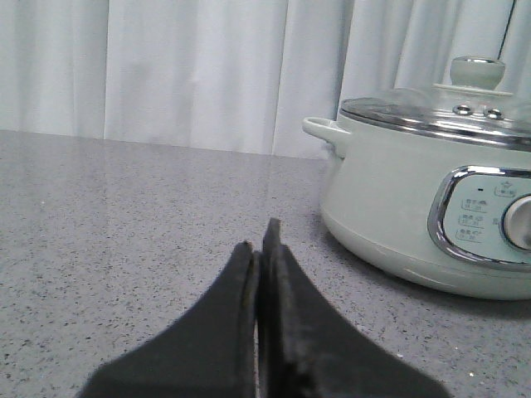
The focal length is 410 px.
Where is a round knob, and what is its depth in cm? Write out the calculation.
Pixel: (477, 74)
Endpoints: (474, 88), (478, 58)
Size in pixels = sqrt((478 - 474)^2 + (88 - 58)^2) = 30 px
Real size ≈ 2.7 cm
Depth = focal length * real size / size in pixels = 410 * 2.7 / 30 = 36.9 cm
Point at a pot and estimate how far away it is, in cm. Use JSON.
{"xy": [415, 208], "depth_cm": 31.3}
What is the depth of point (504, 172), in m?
0.29
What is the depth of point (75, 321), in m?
0.26
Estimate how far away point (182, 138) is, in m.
0.78
